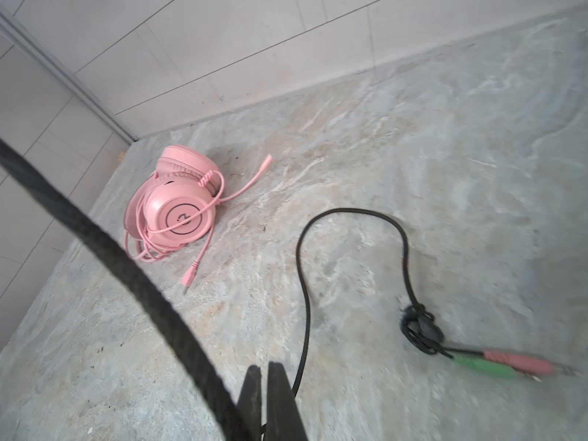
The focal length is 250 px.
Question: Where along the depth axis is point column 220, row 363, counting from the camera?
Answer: 0.272 metres.

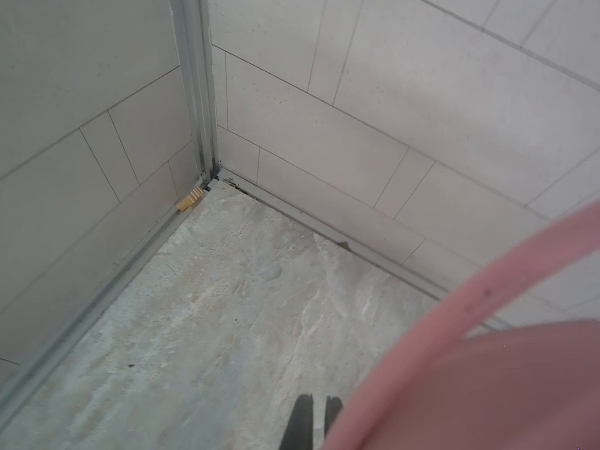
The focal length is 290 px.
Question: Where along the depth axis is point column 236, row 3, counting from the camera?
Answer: 0.359 metres.

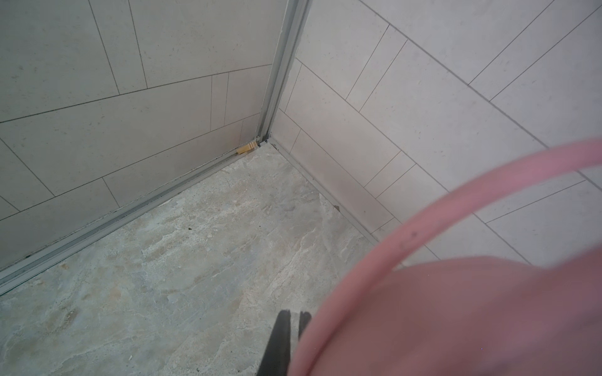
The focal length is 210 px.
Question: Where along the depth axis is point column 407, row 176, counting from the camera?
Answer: 0.438 metres.

